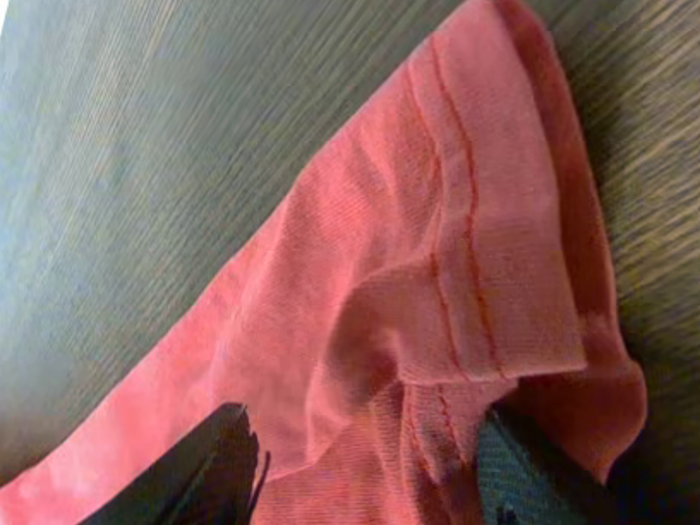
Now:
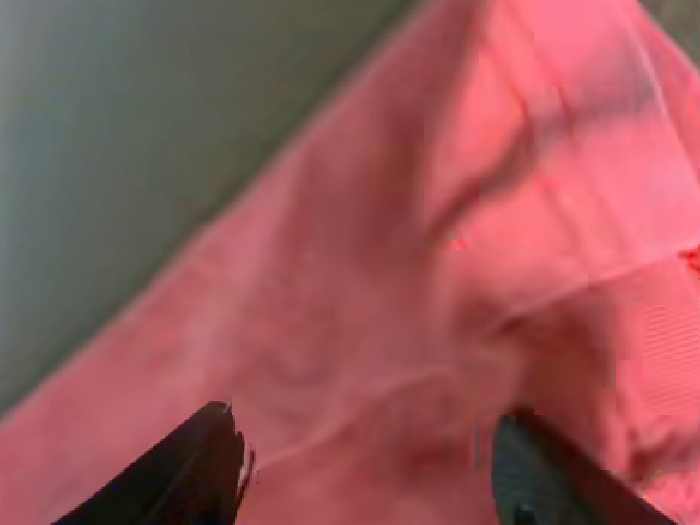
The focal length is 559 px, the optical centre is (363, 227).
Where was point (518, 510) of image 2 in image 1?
on the gripper
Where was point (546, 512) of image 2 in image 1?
on the gripper
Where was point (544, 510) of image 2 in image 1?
on the gripper
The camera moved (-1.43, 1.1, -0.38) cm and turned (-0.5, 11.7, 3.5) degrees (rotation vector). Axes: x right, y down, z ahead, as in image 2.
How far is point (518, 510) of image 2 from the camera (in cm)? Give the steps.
In image 1: it moves with the camera, so can't triangulate
Depth by eye ≈ 8.3 cm
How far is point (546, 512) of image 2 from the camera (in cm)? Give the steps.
In image 1: it moves with the camera, so can't triangulate
Depth by eye ≈ 7.1 cm
